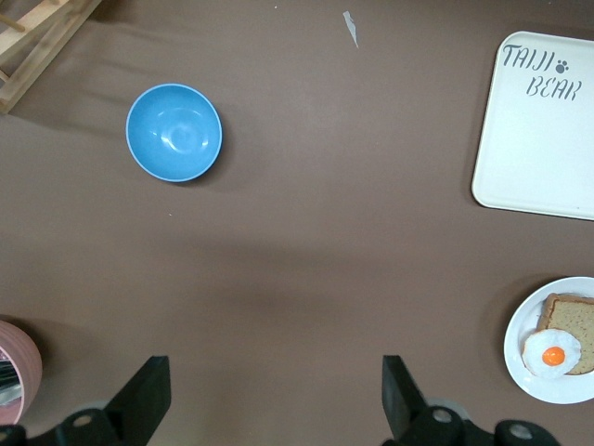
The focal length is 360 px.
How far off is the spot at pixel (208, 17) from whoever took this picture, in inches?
20.8 in
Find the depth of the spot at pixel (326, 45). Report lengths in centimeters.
53.7 cm
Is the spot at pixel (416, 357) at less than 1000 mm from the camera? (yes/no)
yes
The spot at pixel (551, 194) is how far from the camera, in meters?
0.577 m
